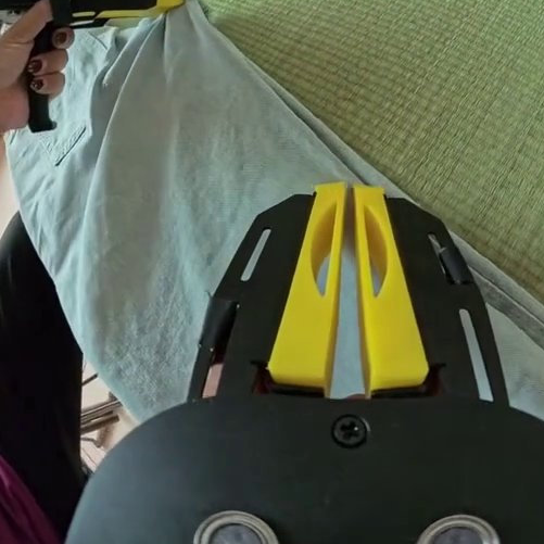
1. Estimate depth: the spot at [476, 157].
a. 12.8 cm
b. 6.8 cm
a. 12.8 cm
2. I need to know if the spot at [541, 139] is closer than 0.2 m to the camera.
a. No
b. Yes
b. Yes
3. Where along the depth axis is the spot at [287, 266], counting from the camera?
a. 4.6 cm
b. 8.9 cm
b. 8.9 cm
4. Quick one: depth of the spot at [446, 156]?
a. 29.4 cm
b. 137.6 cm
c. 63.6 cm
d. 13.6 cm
d. 13.6 cm
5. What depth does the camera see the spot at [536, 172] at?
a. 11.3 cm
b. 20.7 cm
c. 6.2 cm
a. 11.3 cm
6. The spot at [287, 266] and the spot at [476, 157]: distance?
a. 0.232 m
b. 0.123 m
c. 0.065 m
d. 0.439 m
b. 0.123 m
